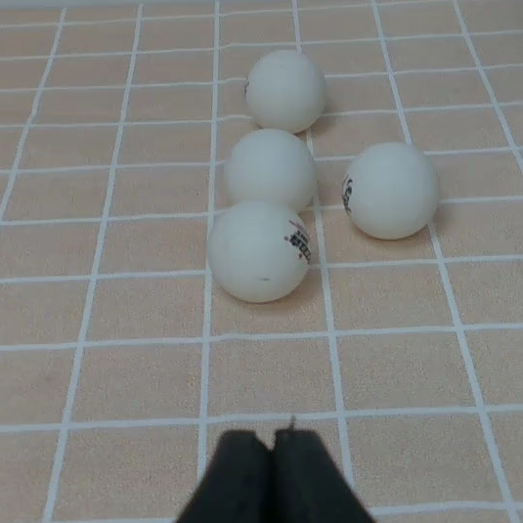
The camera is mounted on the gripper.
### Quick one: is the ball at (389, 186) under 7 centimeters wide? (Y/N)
Y.

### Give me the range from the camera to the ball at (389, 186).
35.4 centimeters.

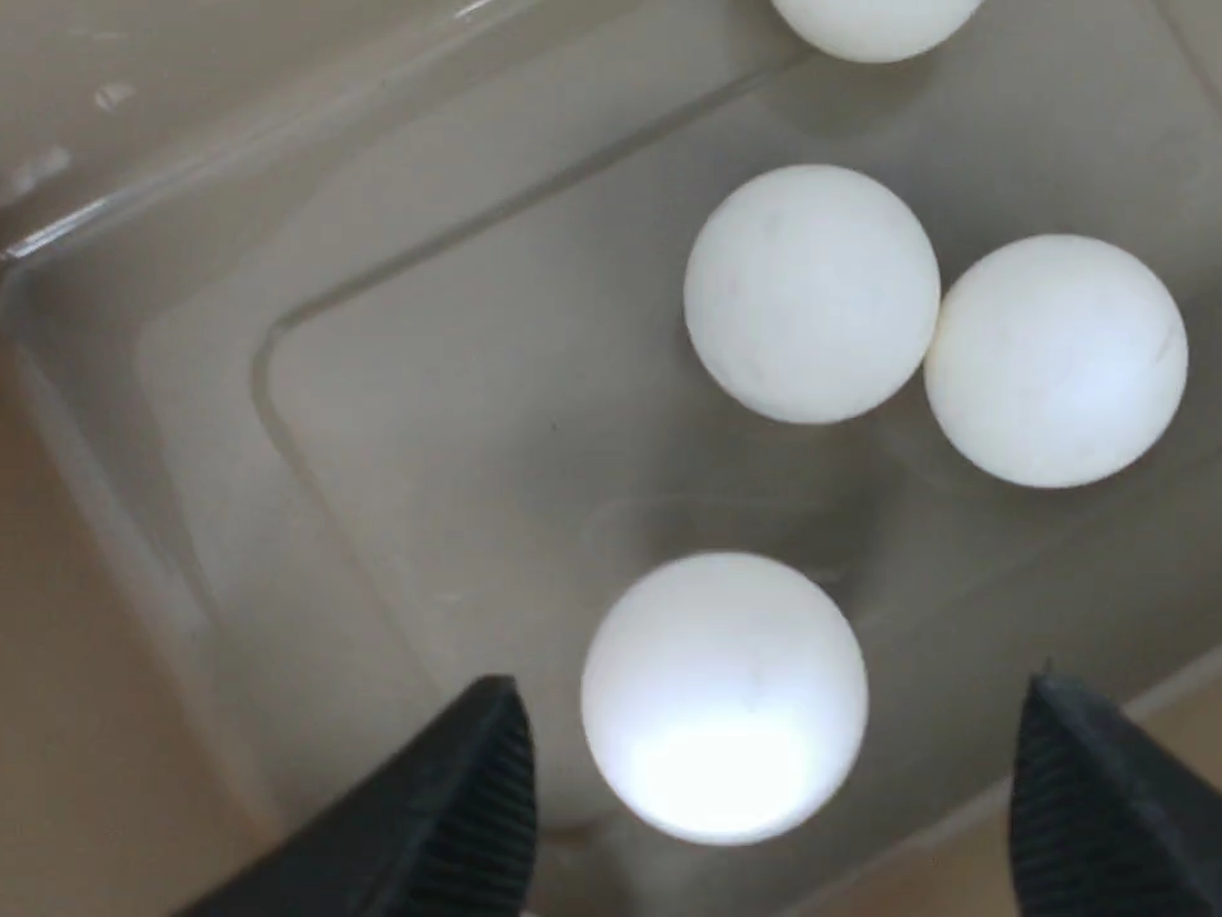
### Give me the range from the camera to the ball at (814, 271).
17.2 centimeters.

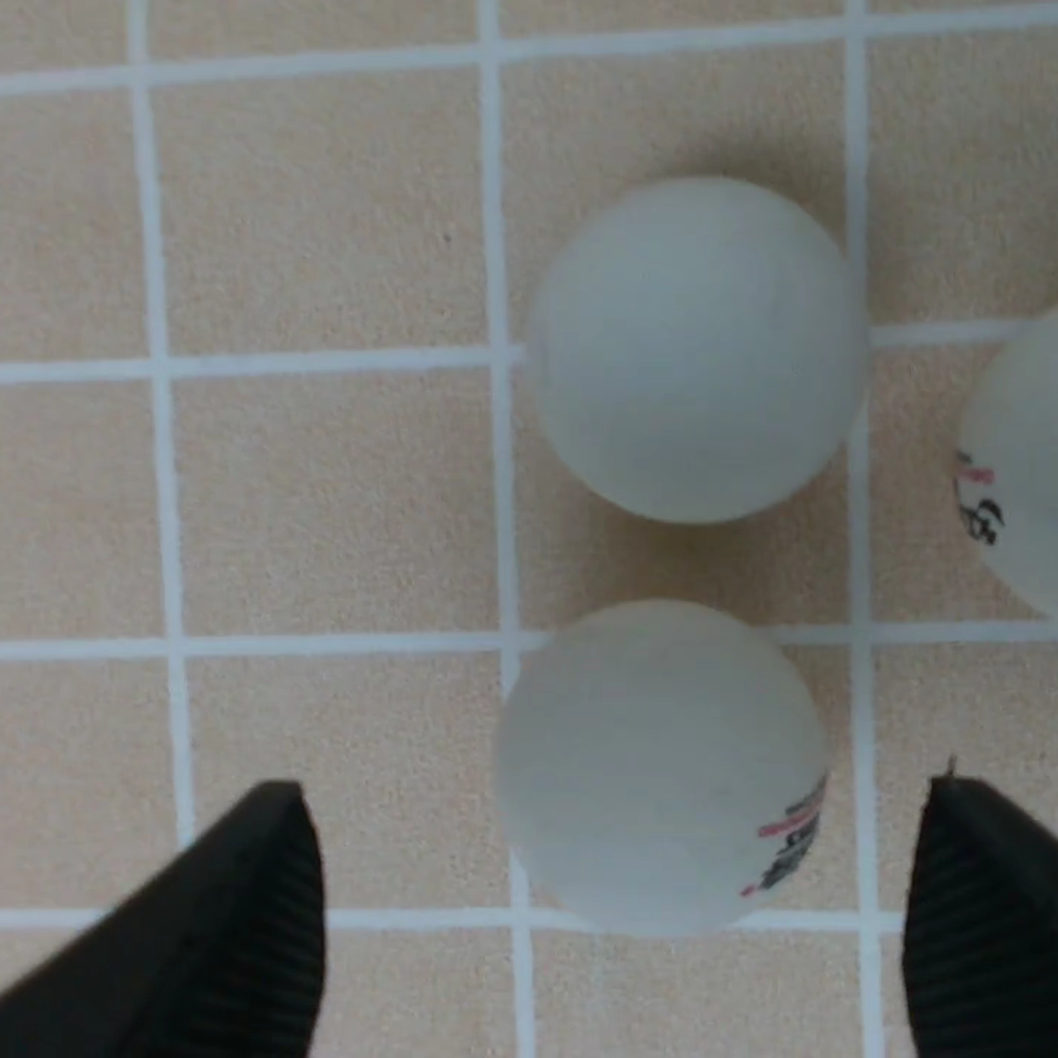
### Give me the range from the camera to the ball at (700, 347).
14.3 centimeters.

